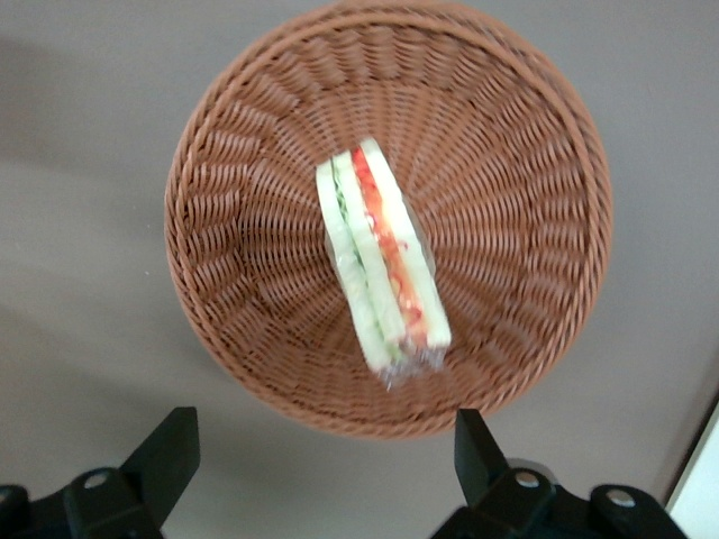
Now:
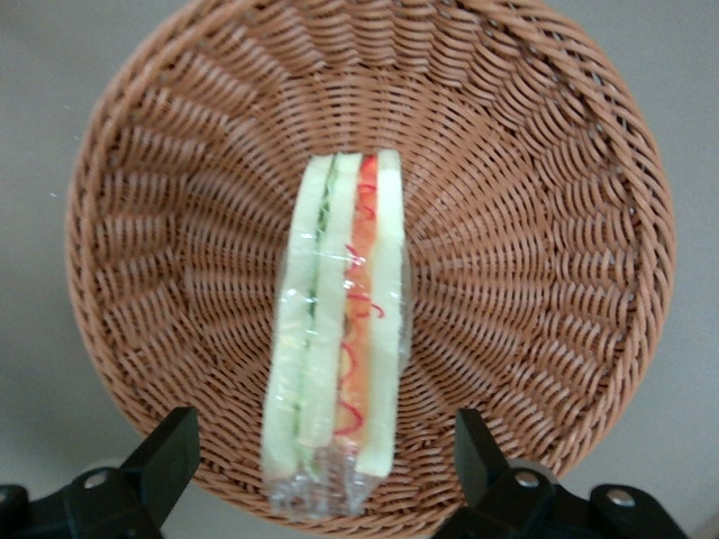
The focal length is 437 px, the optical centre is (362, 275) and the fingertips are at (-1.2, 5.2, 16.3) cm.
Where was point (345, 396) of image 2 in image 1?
[403, 304]
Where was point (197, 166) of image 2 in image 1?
[239, 208]
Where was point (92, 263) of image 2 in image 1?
[200, 301]
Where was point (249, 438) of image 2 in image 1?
[353, 388]
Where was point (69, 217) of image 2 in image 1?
[173, 274]
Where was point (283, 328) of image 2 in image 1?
[347, 279]
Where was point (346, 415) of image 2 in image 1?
[408, 314]
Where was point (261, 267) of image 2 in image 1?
[311, 261]
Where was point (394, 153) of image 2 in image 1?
[371, 140]
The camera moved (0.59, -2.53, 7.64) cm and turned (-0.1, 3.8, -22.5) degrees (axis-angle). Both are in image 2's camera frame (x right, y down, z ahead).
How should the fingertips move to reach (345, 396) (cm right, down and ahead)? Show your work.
Match in image 1: (403, 304)
Lens distortion: small
Without the rotation = (403, 304) rotated by (0.1, -3.8, 22.5) degrees = (361, 311)
Disparity in y = 311 − 396 = -85 px
Pixels from centre = 311 − 275 = 36 px
Depth = (focal length × move down − pixels from centre × move ahead) ÷ disparity = (437 × (-2.53) − 36 × 7.64) ÷ (-85) = (-1105.61 − 275.04) ÷ (-85) = -1380.65 ÷ (-85) = 16.2 cm
Right of the camera = (x − centre x) × depth ÷ focal length = (345 − 362) × 16.2 ÷ 437 = -0.6 cm
Down from the camera = (y − centre y) × depth ÷ focal length = (396 − 275) × 16.2 ÷ 437 = 4.5 cm
From the fingertips = (right, down, depth) − fingertips = (-0.6, 4.5, 16.2) − (-1.2, 5.2, 16.3) = (0.6, -0.7, -0.1) cm
If I closed now, would that point be between the fingertips? yes
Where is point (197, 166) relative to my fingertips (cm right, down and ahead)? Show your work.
Match in image 1: (239, 208)
Lens distortion: small
Without the rotation = (239, 208) rotated by (0.1, -3.8, 22.5) degrees = (244, 158)
Disparity in x = 244 − 197 = 47 px
Pixels from centre = 244 − 362 = -118 px
Depth = (focal length × move right − pixels from centre × move ahead) ÷ disparity = (437 × 0.59 − (-118) × 7.64) ÷ 47 = (257.83 − (-901.52)) ÷ 47 = 1159.35 ÷ 47 = 24.7 cm
Right of the camera = (x − centre x) × depth ÷ focal length = (197 − 362) × 24.7 ÷ 437 = -9.3 cm
Down from the camera = (y − centre y) × depth ÷ focal length = (166 − 275) × 24.7 ÷ 437 = -6.2 cm
From the fingertips = (right, down, depth) − fingertips = (-9.3, -6.2, 24.7) − (-1.2, 5.2, 16.3) = (-8.1, -11.4, 8.4) cm
If I closed now, would that point be between the fingertips? no
